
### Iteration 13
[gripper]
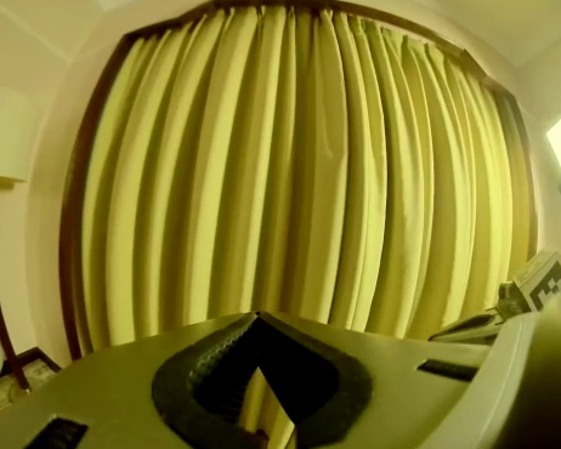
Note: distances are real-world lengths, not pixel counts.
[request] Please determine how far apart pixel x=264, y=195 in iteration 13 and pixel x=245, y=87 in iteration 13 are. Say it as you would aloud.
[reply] forty-eight centimetres

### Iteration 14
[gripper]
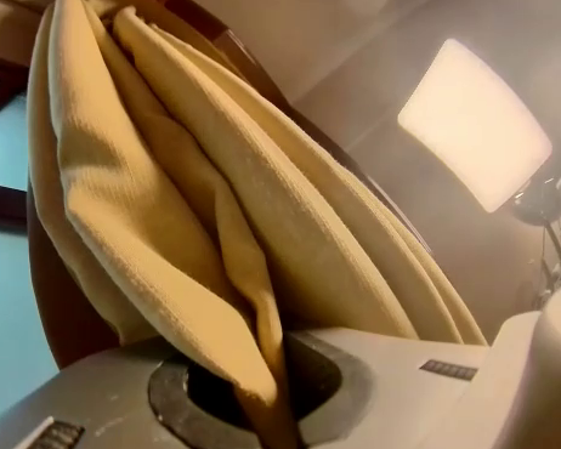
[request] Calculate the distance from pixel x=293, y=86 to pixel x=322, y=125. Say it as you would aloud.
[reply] forty-one centimetres
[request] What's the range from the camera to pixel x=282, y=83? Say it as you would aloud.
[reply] one hundred eighteen centimetres
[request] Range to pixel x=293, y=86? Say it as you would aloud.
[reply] one hundred twenty-five centimetres
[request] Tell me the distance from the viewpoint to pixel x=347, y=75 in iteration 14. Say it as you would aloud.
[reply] one hundred twenty-one centimetres
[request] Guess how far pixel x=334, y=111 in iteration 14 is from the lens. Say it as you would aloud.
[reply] one hundred twenty-five centimetres
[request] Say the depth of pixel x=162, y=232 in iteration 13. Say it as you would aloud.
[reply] fifty-nine centimetres
